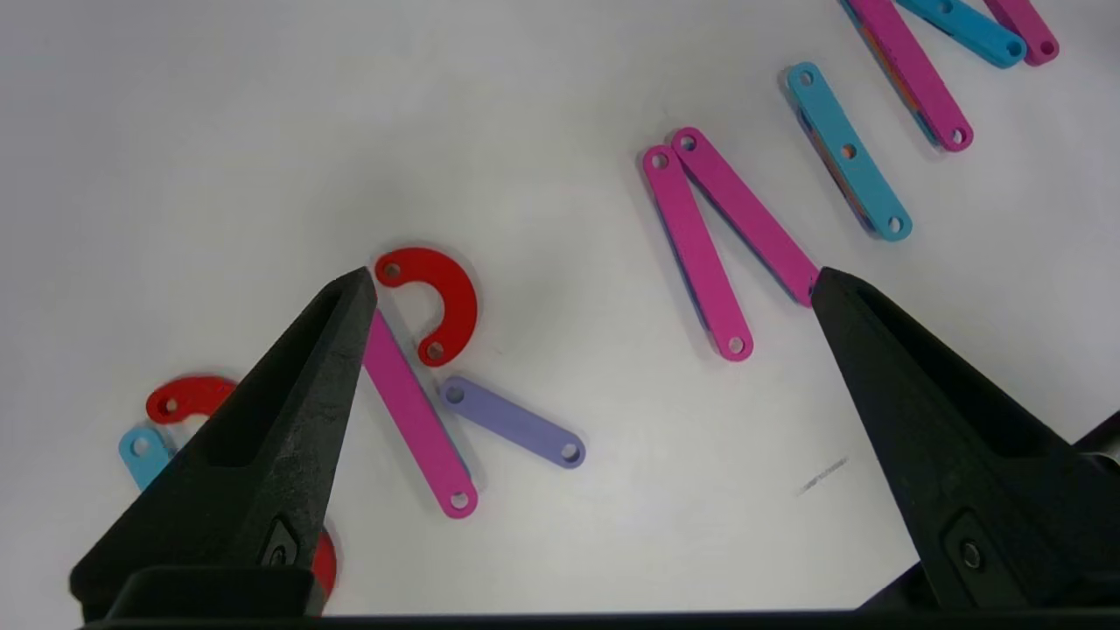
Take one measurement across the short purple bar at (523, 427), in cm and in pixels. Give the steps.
Physical size ≈ 8.9 cm
Endpoints: (440, 385), (584, 458)
Size in the image = sqrt((584 - 440)^2 + (458 - 385)^2) = 161 px
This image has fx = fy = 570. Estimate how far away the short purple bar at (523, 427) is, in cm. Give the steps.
Distance = focal length * physical size / size in the image = 570 * 8.9 / 161 = 31.5 cm
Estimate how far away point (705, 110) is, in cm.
33.5
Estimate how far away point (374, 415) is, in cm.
31.1
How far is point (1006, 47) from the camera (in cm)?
34.3
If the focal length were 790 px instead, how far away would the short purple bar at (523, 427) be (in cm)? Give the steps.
Distance = focal length * physical size / size in the image = 790 * 8.9 / 161 = 43.7 cm
